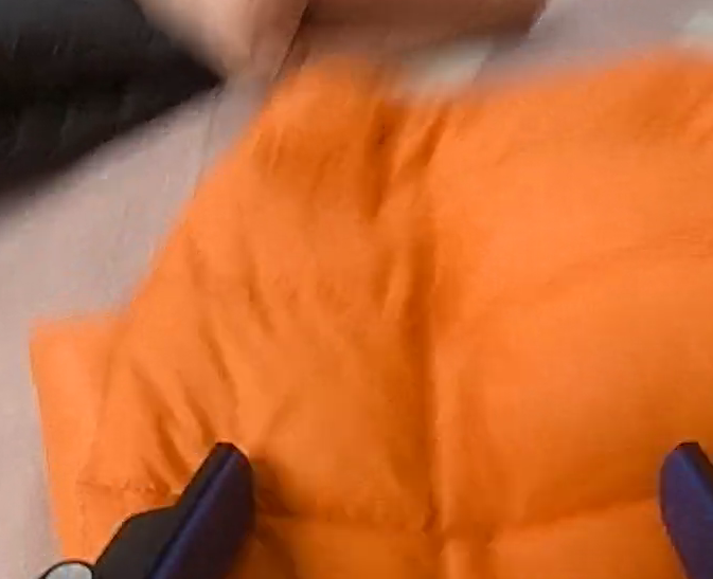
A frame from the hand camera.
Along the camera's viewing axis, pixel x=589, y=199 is 15.7 centimetres out.
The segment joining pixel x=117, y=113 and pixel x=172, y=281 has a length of 19.6 centimetres.
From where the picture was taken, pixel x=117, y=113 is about 32.0 centimetres away.
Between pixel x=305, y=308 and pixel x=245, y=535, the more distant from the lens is pixel x=305, y=308.
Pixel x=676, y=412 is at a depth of 12.3 centimetres.
